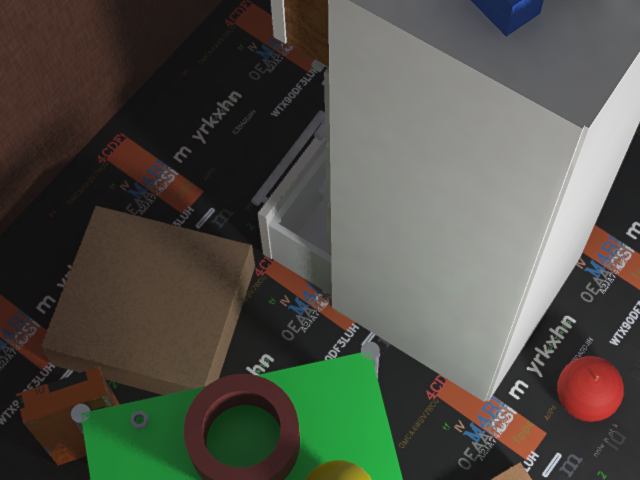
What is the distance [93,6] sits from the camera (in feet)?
4.899

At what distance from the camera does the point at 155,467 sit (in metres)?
1.263

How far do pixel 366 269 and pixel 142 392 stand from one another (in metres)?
0.335

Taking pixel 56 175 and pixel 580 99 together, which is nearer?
pixel 580 99

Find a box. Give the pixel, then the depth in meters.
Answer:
[149, 303], 1.514 meters

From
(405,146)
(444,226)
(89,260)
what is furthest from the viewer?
(89,260)

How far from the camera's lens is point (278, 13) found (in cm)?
106.5

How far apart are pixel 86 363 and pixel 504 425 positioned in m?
0.500

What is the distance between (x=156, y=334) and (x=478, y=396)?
389 mm

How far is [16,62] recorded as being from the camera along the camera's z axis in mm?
1426

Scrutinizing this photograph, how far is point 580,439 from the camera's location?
1.509m

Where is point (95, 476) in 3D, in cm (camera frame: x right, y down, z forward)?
(-22.1, 23.3, 126.0)

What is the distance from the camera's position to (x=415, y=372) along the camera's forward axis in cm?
154.5

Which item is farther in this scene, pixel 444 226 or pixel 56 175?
pixel 56 175

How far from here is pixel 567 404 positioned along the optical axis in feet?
4.860

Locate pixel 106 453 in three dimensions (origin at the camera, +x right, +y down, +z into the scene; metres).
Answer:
(-0.212, 0.212, 1.269)

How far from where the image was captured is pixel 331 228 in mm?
1365

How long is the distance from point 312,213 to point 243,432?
1.378ft
